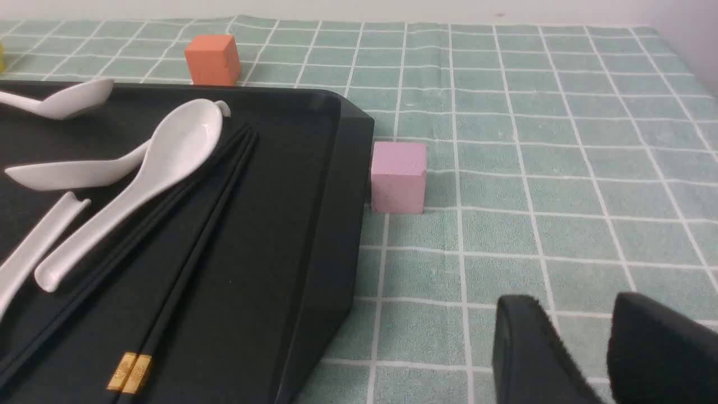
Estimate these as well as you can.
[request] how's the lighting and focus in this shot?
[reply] The lighting is soft and even, and the scene is clear enough to make out the objects and tile lines.
[request] Let me know the depth of the surface at [663, 186]. Give it in centimetres. A rough figure will do. Don't use digits.
[reply] Thirty-six centimetres
[request] How much distance separates the camera from the black tray at [314, 224], in centimetres? A rough figure will do. Don't use digits.
[reply] Thirty-two centimetres
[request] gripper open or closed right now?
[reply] Looks open, with a gap between the fingers
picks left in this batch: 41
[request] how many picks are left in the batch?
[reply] There are 41 picks left in the batch.
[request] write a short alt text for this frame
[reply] Wrist camera view of a tiled surface with a black tray of white spoons and dark sticks, and a few coloured blocks nearby.
